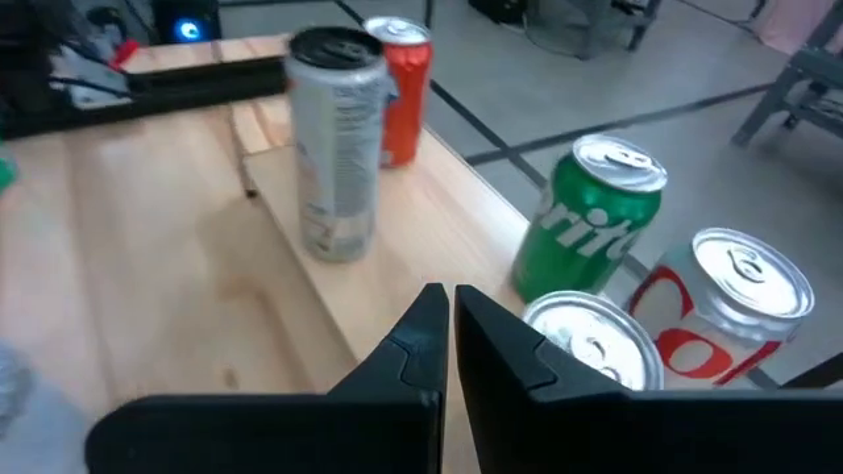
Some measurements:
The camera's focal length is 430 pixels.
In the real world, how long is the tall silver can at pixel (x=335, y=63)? About 0.160 m.
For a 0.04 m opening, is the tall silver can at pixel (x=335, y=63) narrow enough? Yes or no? No.
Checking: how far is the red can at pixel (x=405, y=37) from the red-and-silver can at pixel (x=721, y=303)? About 0.289 m.
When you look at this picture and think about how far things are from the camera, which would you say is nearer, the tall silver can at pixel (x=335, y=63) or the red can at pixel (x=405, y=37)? The tall silver can.
